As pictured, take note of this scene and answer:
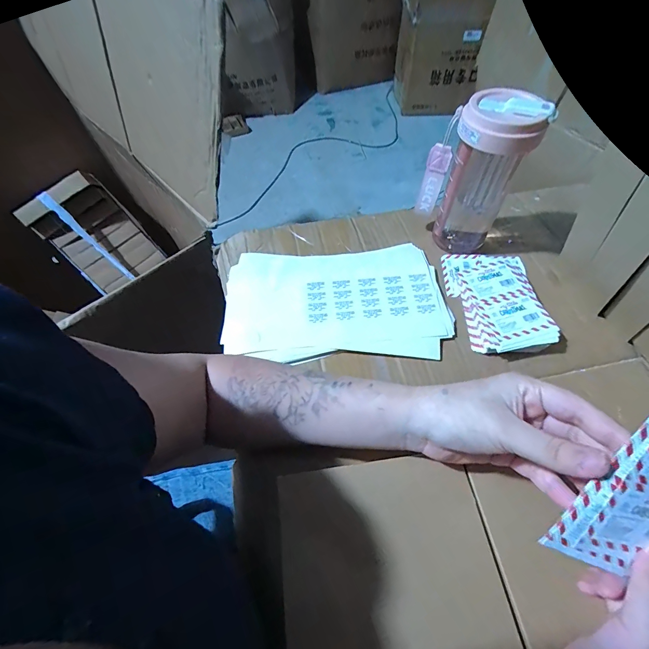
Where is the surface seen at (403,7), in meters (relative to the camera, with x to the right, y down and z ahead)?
(0.472, -1.889, 1.983)

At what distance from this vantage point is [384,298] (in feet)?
1.37

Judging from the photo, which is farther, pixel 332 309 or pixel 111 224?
pixel 111 224

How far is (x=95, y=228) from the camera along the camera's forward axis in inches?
39.32

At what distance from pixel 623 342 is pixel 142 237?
4.000ft

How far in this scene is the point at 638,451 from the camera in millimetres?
188

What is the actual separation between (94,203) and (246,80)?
1.70 metres

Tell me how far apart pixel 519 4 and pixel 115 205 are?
1.18 meters

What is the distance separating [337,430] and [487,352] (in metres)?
0.21

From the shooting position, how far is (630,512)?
0.660ft

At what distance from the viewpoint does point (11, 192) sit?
2.872 feet

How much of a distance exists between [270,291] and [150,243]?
34.45 inches

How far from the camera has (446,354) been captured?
1.266 feet

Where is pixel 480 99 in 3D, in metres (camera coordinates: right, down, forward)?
(0.161, -0.233, 0.345)

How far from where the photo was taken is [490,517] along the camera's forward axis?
12.58 inches

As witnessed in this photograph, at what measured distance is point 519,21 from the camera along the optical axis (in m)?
0.81

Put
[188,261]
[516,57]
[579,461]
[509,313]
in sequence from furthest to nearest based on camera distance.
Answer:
[516,57] → [188,261] → [509,313] → [579,461]

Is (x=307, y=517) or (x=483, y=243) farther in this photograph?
(x=483, y=243)

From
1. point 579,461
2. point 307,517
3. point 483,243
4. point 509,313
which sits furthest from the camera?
point 483,243

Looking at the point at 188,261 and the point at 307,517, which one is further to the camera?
the point at 188,261

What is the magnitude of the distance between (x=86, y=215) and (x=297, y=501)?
106.6 centimetres

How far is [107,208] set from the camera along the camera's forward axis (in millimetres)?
975

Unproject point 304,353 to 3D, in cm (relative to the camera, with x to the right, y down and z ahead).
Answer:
(-2.3, 3.4, 38.5)
